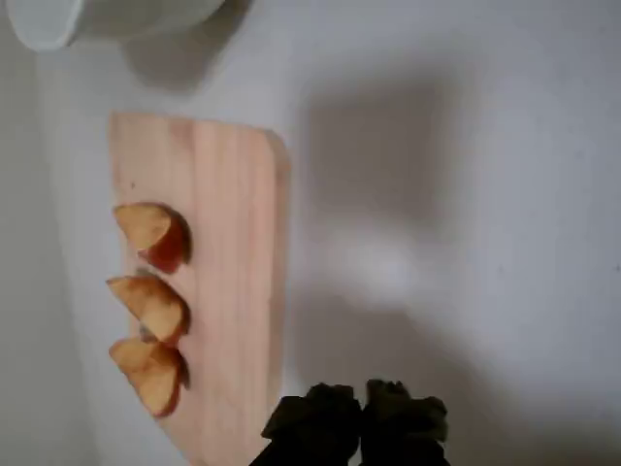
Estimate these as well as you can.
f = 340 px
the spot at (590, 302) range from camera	64 millimetres.
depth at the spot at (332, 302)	105 millimetres.
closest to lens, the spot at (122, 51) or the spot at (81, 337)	The spot at (122, 51).
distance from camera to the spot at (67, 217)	255 millimetres.
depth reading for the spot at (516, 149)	66 millimetres.
